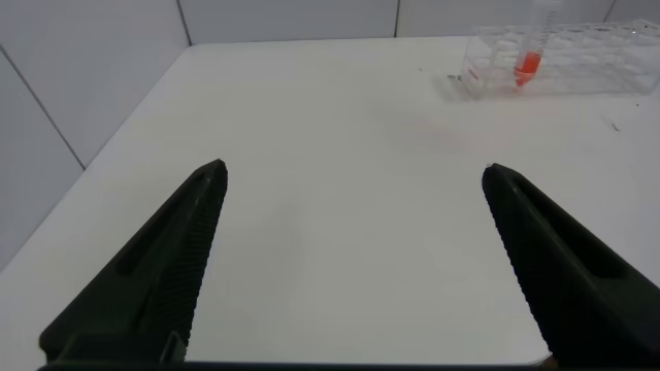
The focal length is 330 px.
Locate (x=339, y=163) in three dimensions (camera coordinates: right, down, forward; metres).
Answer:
(0.017, -0.022, 0.358)

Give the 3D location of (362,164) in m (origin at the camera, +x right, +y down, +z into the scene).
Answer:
(0.041, -0.021, 0.355)

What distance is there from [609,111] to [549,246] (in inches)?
18.29

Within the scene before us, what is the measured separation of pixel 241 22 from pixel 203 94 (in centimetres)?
20.5

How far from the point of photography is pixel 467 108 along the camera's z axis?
16.91 inches

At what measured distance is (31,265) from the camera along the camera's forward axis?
10.75 inches

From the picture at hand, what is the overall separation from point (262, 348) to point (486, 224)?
210 millimetres

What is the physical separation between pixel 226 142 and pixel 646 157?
45.8cm

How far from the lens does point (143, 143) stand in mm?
393

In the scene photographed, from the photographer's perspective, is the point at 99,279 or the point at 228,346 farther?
the point at 228,346

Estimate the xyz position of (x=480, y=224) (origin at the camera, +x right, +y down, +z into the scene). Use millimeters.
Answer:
(137, 35, 291)

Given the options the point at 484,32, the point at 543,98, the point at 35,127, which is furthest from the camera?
the point at 484,32

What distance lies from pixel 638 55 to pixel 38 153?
815 mm

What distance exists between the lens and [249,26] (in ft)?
1.98

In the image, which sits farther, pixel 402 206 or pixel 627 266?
pixel 402 206

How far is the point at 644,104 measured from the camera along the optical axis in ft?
1.39

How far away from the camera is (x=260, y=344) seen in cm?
22.3

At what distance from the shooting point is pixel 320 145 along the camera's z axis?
38.0 cm

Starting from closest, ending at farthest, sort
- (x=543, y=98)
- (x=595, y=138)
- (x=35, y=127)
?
1. (x=35, y=127)
2. (x=595, y=138)
3. (x=543, y=98)

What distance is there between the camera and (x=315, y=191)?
328 mm

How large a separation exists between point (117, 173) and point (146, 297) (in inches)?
13.52

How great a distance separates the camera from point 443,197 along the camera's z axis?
317 mm
